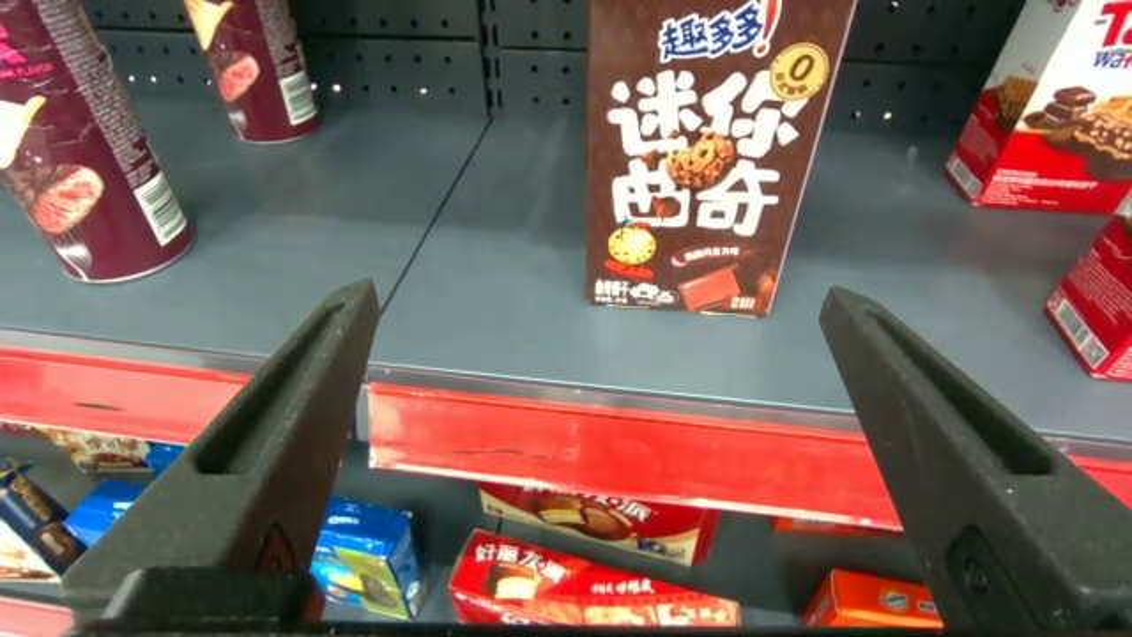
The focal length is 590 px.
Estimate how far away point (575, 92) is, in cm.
43.0
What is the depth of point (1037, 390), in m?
0.24
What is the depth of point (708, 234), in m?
0.24
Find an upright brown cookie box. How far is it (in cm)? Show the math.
Pixel: (717, 160)
Opposite edges: (590, 150), (812, 157)
Apparent size = sqrt((812 - 590)^2 + (157 - 150)^2) = 222 px
Real size: about 8.3 cm
Depth = focal length * real size / apparent size = 590 * 8.3 / 222 = 22.1 cm
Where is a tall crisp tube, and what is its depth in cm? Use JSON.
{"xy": [80, 160], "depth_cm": 26.4}
